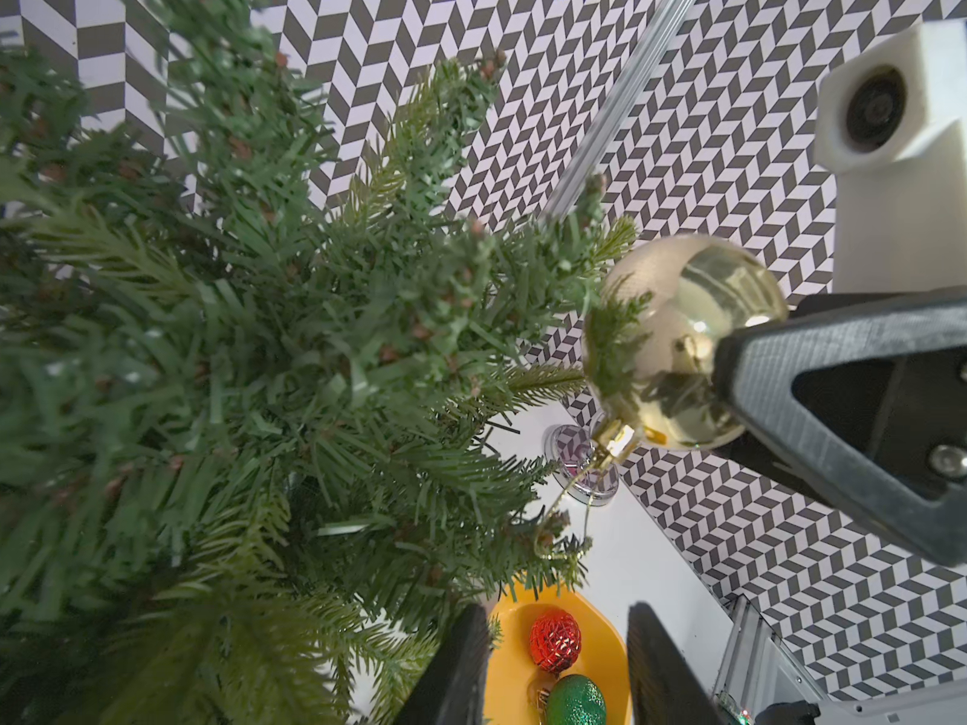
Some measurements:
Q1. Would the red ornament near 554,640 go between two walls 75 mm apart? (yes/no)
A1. Yes.

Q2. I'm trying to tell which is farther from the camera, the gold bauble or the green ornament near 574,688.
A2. The green ornament.

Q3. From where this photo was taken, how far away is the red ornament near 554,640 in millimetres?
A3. 430 mm.

